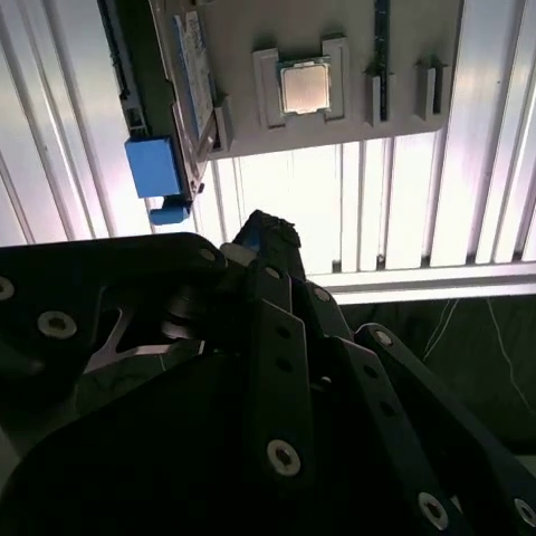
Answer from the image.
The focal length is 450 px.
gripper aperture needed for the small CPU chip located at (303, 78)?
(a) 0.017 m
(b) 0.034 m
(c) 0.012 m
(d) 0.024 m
(b) 0.034 m
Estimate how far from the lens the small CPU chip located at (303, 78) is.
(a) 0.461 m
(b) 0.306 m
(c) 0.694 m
(b) 0.306 m
